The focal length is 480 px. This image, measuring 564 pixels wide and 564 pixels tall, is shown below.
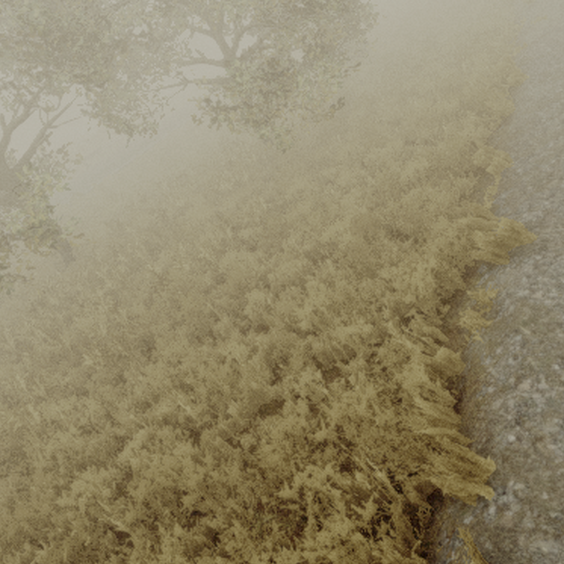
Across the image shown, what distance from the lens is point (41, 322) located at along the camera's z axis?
1004 cm

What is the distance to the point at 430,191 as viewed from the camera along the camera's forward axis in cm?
722

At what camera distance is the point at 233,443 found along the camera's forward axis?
5594 millimetres

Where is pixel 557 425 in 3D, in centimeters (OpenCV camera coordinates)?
(185, 93, 346)

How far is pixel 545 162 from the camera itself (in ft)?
19.9

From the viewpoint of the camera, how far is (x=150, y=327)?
7.97m

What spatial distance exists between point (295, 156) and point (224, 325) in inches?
240

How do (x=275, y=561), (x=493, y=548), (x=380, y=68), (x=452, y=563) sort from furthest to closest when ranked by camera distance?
(x=380, y=68) > (x=275, y=561) > (x=452, y=563) > (x=493, y=548)

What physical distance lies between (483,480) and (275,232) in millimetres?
5686

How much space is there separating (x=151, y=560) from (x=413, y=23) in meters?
20.7

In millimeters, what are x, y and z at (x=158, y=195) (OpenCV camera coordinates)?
(-4125, -2957, 15845)

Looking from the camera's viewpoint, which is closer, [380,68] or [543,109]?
[543,109]

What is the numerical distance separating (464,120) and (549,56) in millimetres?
2395

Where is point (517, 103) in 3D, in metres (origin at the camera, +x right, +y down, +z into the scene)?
(4.13, -3.15, 8.05)

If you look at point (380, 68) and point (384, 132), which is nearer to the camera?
point (384, 132)

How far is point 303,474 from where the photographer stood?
414 centimetres

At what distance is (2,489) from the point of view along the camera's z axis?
640cm

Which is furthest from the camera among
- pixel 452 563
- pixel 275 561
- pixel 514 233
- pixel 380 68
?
pixel 380 68

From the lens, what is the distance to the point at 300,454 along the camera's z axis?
4.62 metres

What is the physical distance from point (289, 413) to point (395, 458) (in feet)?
4.30

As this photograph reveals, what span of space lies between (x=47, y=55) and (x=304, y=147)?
6729mm

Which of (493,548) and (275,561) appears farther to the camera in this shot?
(275,561)

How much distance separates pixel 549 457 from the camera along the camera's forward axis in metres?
3.34
